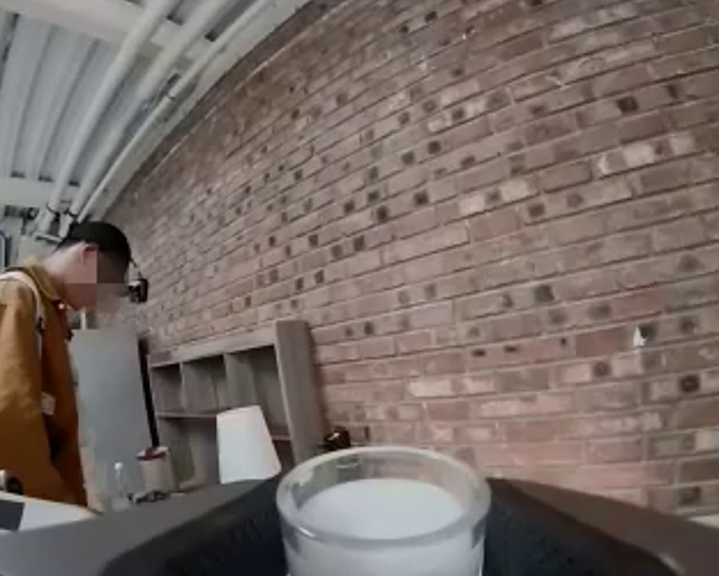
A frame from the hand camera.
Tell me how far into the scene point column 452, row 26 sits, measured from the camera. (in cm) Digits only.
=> 82.5
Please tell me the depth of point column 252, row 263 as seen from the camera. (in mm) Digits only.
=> 1250
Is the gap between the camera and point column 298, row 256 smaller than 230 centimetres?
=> Yes.
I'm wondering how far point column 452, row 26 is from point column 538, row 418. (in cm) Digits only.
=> 102.6
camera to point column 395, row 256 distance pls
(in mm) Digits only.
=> 899
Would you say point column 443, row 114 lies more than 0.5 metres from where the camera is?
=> Yes.
